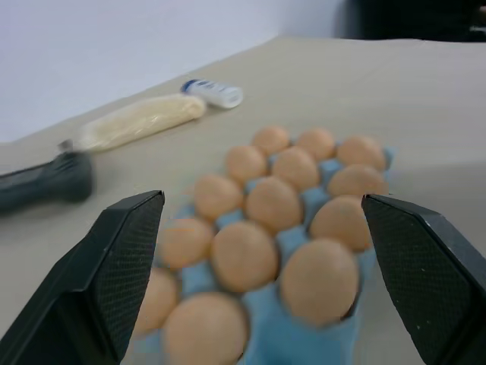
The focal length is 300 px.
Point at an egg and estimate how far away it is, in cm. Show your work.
Pixel: (320, 284)
Endpoints: (299, 317), (343, 245)
Span in pixels = sqrt((343 - 299)^2 + (317 - 245)^2) = 84 px
Actual span: about 4.6 cm
Distance from the camera = focal length * actual span / span in pixels = 300 * 4.6 / 84 = 16.4 cm
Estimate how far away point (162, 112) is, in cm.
46.0
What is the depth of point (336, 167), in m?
0.255
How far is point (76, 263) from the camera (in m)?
0.061
